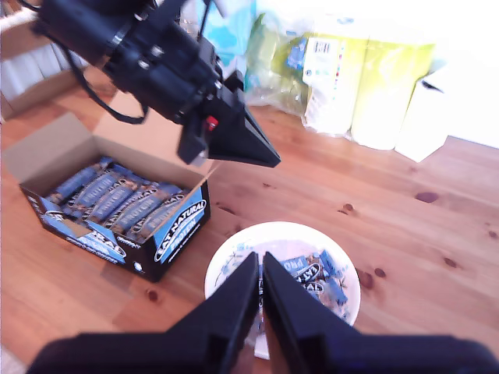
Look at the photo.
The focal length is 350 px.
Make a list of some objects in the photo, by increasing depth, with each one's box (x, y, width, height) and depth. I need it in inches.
blue protein bar: [327, 278, 21, 27], 17.6 in
blue protein bar: [126, 191, 63, 51], 18.5 in
blue protein bar: [281, 256, 28, 20], 18.5 in
blue protein bar: [319, 250, 23, 27], 18.6 in
blue protein bar: [111, 183, 71, 51], 20.0 in
white plate: [204, 222, 156, 137], 20.2 in
open cardboard box: [3, 111, 211, 170], 21.1 in
blue protein bar: [47, 157, 65, 48], 22.5 in
yellow paper towel roll: [351, 39, 83, 111], 24.2 in
white paper box: [395, 68, 56, 94], 25.5 in
clear plastic bag: [245, 13, 64, 102], 31.3 in
open cardboard box: [0, 2, 77, 117], 31.6 in

